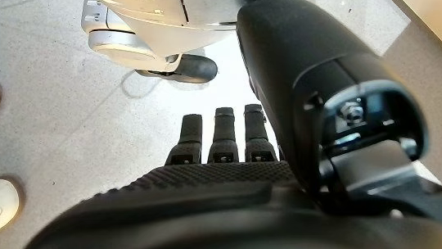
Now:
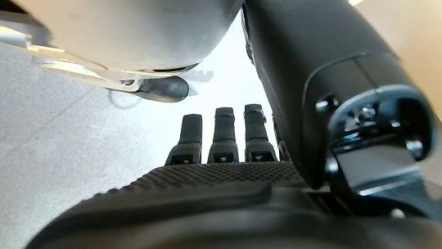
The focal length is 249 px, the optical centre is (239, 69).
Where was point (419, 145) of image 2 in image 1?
on the gripper
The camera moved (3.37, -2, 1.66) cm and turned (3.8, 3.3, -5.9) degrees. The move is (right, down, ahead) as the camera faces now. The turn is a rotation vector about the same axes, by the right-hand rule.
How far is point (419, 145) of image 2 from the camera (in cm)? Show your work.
In image 1: it moves with the camera, so can't triangulate
Estimated depth ≈ 5.1 cm
